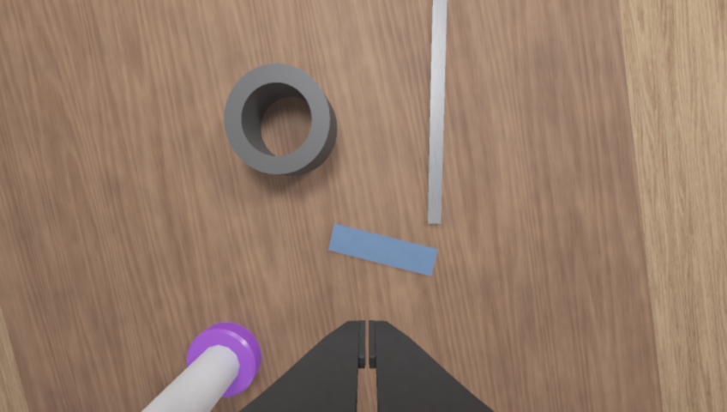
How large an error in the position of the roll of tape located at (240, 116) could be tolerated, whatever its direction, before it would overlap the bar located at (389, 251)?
about 0.070 m

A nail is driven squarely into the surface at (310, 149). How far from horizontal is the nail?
about 90°

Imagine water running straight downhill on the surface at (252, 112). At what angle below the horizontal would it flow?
about 90°

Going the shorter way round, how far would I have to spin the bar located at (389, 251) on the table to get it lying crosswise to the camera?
about 13°

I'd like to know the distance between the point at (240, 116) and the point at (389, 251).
about 0.225 m

